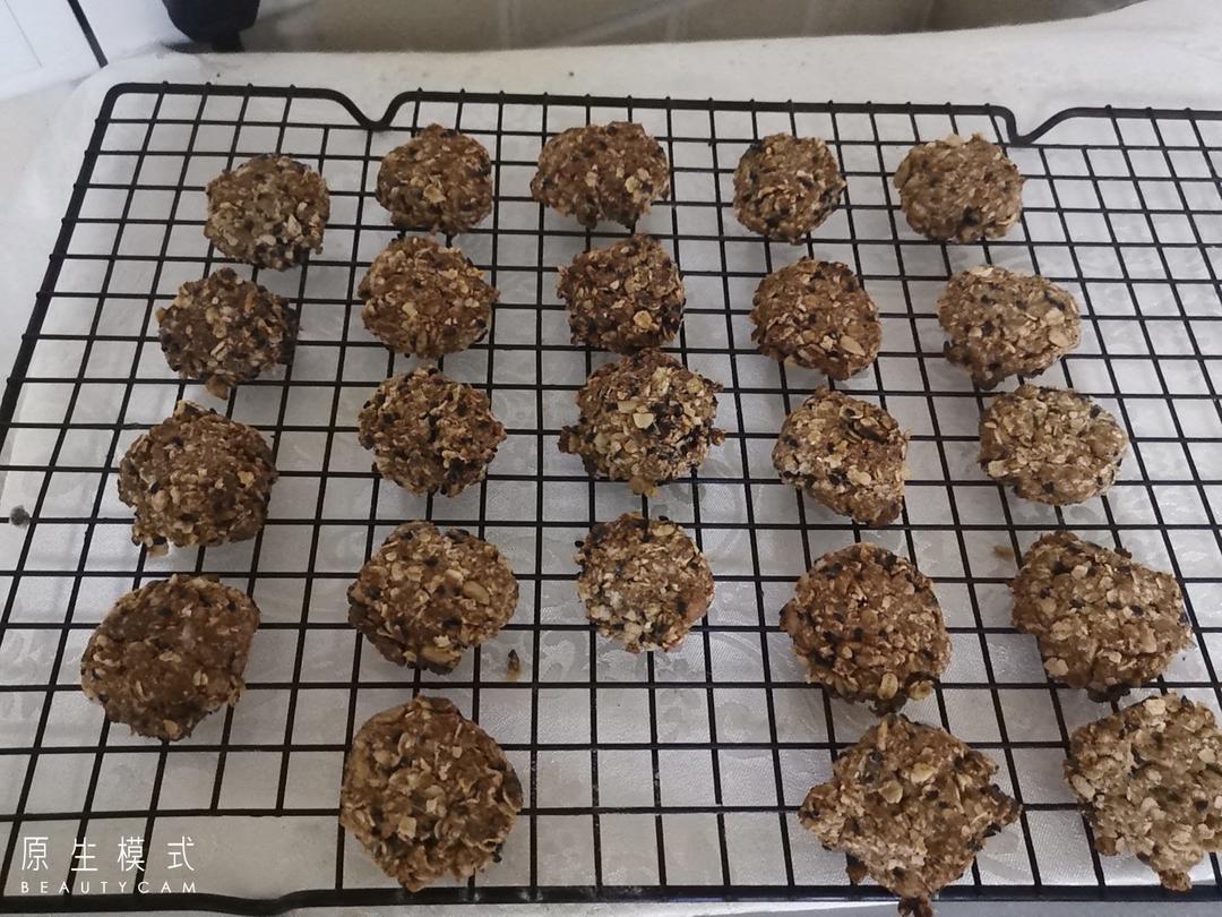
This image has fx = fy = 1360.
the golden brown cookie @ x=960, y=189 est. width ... 4.6 centimetres
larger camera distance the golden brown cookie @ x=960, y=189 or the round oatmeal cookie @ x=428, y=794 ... The golden brown cookie
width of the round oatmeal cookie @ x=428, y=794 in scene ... 5.2 centimetres
